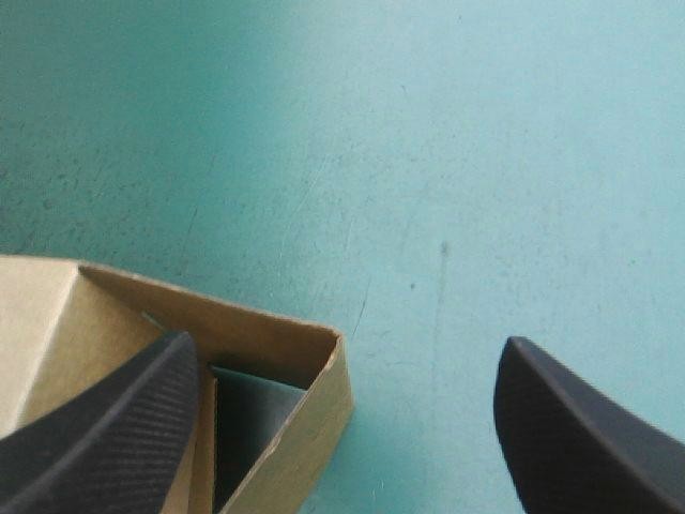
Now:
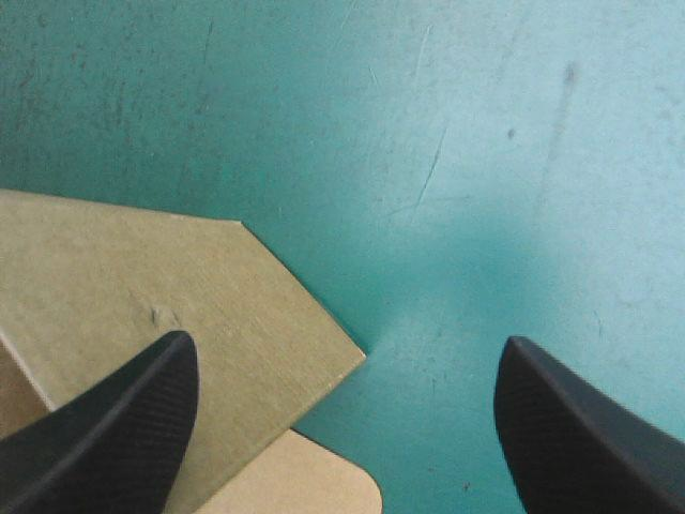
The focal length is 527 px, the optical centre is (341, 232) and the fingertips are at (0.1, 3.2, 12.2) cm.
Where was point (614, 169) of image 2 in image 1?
[480, 309]
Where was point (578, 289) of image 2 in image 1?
[469, 397]
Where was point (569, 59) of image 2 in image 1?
[443, 239]
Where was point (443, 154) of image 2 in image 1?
[369, 301]
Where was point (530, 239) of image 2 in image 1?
[433, 361]
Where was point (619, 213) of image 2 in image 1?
[487, 339]
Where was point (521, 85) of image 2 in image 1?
[415, 255]
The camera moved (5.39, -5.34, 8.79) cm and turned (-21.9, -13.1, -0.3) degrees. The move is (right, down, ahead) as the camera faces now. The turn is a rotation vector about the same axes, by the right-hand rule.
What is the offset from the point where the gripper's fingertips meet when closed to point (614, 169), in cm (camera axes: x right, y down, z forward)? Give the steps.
In image 1: (480, 309)
Lens distortion: small
Without the rotation = (480, 309) rotated by (21.9, 13.1, 0.3) degrees = (625, 102)
Shift in y = 102 - 169 = -67 px
Pixels from centre = 102 - 232 = -130 px
Depth = (focal length * move down - pixels from centre * move ahead) / shift = (527 * (-5.34) - (-130) * 8.79) / (-67) = (-2814.18 - (-1142.7)) / (-67) = -1671.48 / (-67) = 24.9 cm
Right of the camera = (x - centre x) * depth / focal length = (614 - 341) * 24.9 / 527 = 12.9 cm
Down from the camera = (y - centre y) * depth / focal length = (169 - 232) * 24.9 / 527 = -3.0 cm
From the fingertips = (right, down, depth) - fingertips = (12.9, -3.0, 24.9) - (0.1, 3.2, 12.2) = (12.8, -6.2, 12.7) cm
Between the fingers? no
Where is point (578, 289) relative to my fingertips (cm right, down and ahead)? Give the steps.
In image 1: (469, 397)
Lens distortion: small
Without the rotation = (469, 397) rotated by (21.9, 13.1, 0.3) degrees = (598, 195)
Shift in y = 195 - 289 = -94 px
Pixels from centre = 195 - 232 = -37 px
Depth = (focal length * move down - pixels from centre * move ahead) / shift = (527 * (-5.34) - (-37) * 8.79) / (-94) = (-2814.18 - (-325.23)) / (-94) = -2488.95 / (-94) = 26.5 cm
Right of the camera = (x - centre x) * depth / focal length = (578 - 341) * 26.5 / 527 = 11.9 cm
Down from the camera = (y - centre y) * depth / focal length = (289 - 232) * 26.5 / 527 = 2.9 cm
From the fingertips = (right, down, depth) - fingertips = (11.9, 2.9, 26.5) - (0.1, 3.2, 12.2) = (11.8, -0.3, 14.3) cm
Between the fingers? no
